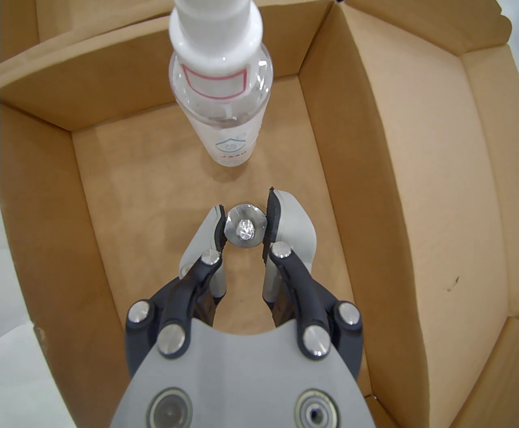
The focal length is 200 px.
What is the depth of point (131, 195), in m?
0.162
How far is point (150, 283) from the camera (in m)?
0.163
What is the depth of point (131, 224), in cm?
16.2
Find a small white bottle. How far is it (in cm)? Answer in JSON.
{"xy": [220, 66], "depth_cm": 5.3}
